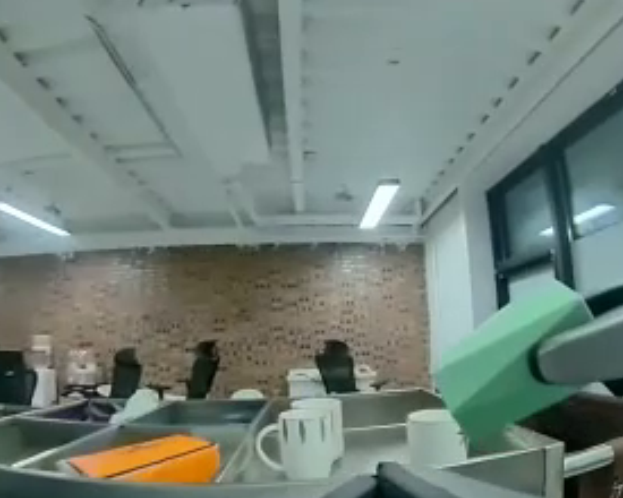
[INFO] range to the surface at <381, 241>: 14.8 feet
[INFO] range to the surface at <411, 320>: 14.2 feet
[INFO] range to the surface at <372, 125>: 9.4 feet
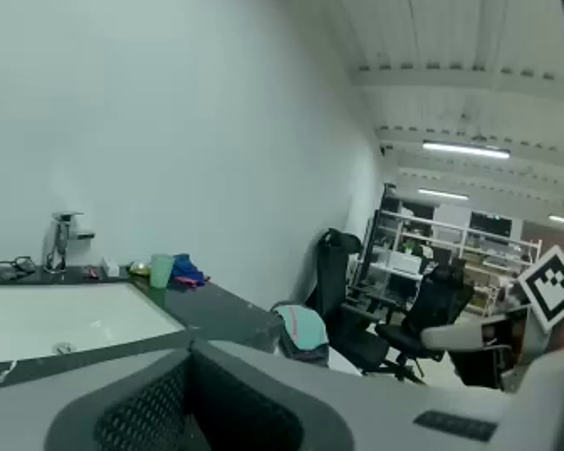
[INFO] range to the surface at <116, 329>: 1.3 feet
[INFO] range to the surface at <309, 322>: 4.5 feet
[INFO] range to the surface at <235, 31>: 3.3 feet
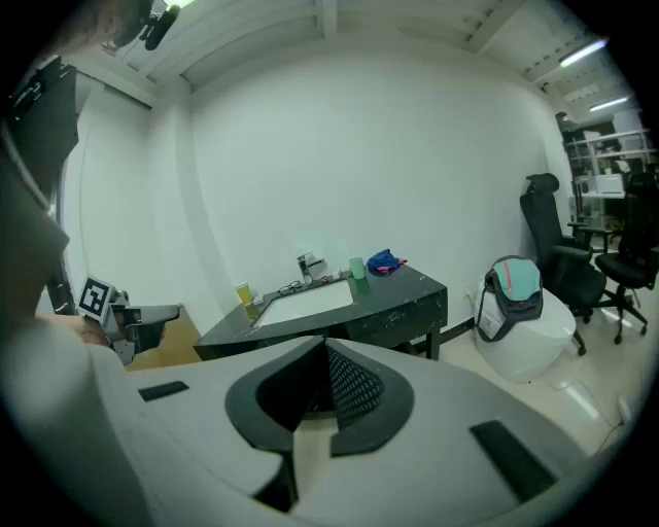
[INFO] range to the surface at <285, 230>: 3.0 feet
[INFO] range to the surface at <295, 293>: 2.8 feet
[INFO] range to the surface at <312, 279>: 2.9 feet
